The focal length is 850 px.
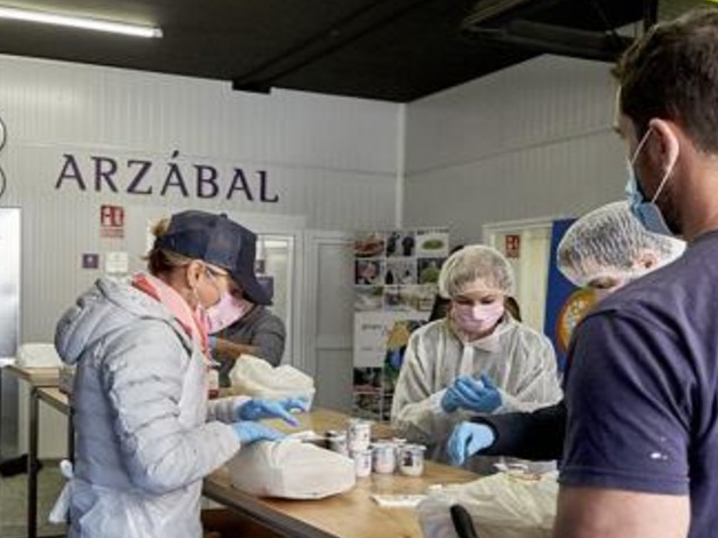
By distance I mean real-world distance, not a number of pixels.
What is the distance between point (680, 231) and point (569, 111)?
18.1ft

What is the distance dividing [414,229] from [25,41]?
371 centimetres

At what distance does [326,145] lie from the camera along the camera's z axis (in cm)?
816

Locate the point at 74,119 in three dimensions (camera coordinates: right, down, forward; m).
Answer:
(-2.41, -1.27, 7.06)

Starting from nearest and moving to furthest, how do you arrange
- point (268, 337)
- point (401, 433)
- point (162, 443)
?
point (162, 443) < point (401, 433) < point (268, 337)

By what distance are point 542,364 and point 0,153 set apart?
5.34 m

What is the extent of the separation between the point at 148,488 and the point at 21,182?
18.5ft

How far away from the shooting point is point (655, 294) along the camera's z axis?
0.91 metres

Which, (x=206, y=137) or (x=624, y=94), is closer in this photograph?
(x=624, y=94)

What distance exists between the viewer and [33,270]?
22.7ft

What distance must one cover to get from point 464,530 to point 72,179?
631cm

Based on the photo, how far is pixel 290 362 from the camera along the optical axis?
26.6ft

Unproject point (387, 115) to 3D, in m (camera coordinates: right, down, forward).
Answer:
(0.27, -1.53, 8.45)

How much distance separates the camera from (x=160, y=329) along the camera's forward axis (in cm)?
189

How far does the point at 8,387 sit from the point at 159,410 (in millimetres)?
5147

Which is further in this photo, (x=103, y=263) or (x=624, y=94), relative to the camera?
(x=103, y=263)

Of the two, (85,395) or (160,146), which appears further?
(160,146)

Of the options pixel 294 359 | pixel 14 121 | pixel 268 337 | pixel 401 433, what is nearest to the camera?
pixel 401 433

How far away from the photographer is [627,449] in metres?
0.88

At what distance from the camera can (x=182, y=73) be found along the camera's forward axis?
24.4ft

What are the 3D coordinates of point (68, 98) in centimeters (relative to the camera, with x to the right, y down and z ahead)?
(-246, -144, 704)

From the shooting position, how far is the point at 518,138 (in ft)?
22.5

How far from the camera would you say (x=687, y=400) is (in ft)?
2.89
